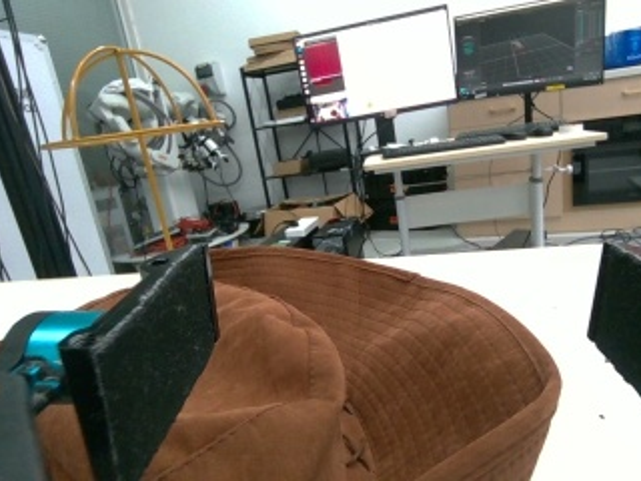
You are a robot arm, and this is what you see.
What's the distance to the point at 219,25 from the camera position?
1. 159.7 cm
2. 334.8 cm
2
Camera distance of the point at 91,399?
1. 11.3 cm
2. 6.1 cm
2
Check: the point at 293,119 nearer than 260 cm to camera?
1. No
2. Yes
1
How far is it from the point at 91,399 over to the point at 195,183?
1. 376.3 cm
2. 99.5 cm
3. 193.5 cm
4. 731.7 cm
1
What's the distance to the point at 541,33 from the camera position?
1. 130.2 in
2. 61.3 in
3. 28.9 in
2
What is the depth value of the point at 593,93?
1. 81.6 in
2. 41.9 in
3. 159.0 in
1
